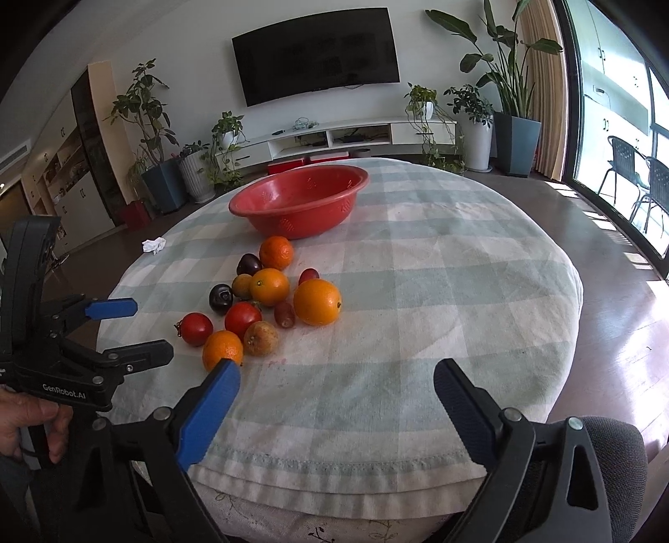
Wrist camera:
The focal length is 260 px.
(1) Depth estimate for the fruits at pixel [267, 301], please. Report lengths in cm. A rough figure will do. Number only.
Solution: 23
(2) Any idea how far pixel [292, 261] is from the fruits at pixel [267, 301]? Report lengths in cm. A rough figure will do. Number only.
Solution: 8
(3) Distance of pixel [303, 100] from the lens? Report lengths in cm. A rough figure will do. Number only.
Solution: 182
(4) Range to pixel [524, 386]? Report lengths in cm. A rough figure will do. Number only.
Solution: 14
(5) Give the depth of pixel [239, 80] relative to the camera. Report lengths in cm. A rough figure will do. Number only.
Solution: 164
